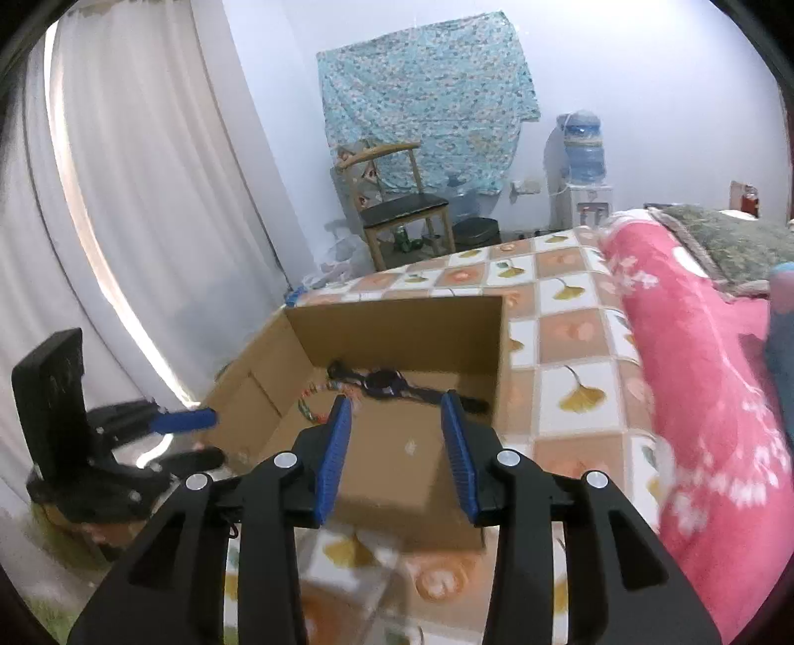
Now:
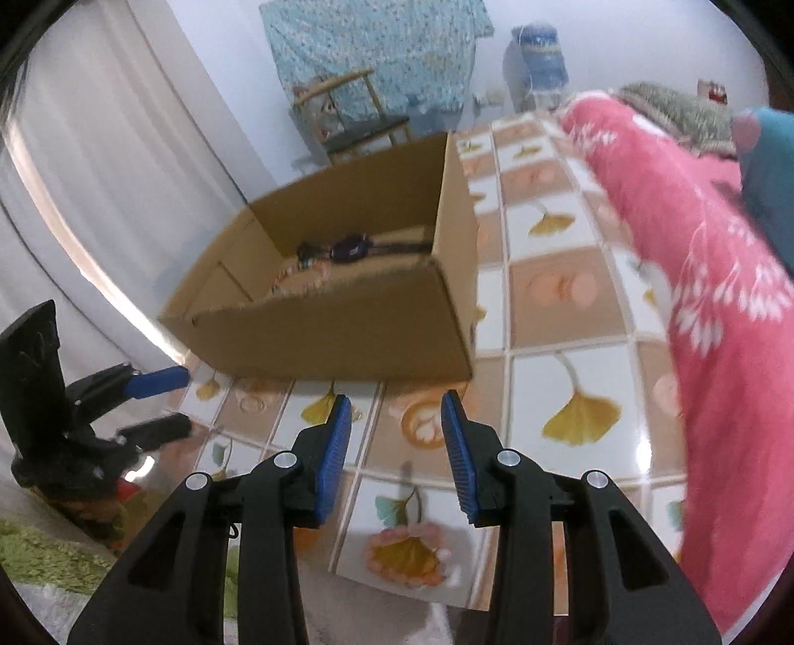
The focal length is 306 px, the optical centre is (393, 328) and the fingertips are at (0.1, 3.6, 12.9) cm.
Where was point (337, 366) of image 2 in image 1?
[360, 510]
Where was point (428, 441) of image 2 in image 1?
[438, 597]
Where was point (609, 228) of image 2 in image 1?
[634, 407]
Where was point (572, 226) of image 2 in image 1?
[601, 406]
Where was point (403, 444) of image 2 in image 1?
[415, 598]
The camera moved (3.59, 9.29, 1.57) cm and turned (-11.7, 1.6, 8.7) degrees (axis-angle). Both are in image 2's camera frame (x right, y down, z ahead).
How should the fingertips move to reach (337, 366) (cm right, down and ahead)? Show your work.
In image 1: (360, 510)
Lens distortion: too large to triangulate
Depth by eye ≈ 23.7 cm
Right of the camera ≈ -4.5 cm
Down from the camera ≈ 3.0 cm
From the fingertips = (right, down, depth) − fingertips = (-4.5, 3.0, 23.7) − (0.1, 3.6, 12.9) = (-4.6, -0.6, 10.8) cm
If I closed now, would that point be between the fingertips? no
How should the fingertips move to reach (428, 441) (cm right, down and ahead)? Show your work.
In image 1: (438, 597)
Lens distortion: too large to triangulate
Depth by eye ≈ 20.0 cm
Right of the camera ≈ 2.4 cm
Down from the camera ≈ 7.9 cm
From the fingertips = (right, down, depth) − fingertips = (2.4, 7.9, 20.0) − (0.1, 3.6, 12.9) = (2.3, 4.3, 7.1) cm
If I closed now, would that point be between the fingertips? no
